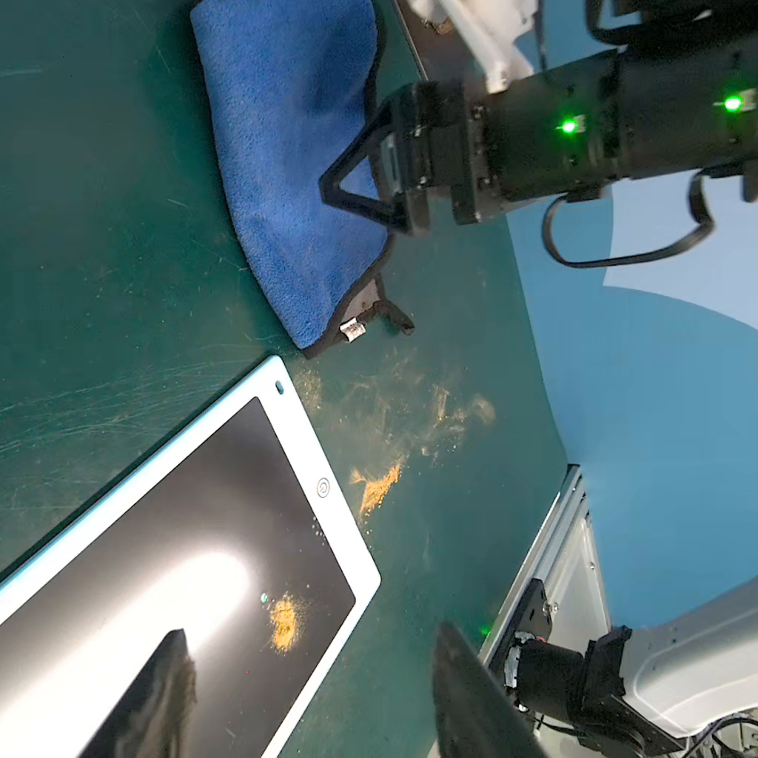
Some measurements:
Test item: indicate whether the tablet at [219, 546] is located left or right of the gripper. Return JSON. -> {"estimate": "left"}
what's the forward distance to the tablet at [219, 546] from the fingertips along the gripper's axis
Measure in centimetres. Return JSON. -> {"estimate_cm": 13.6}
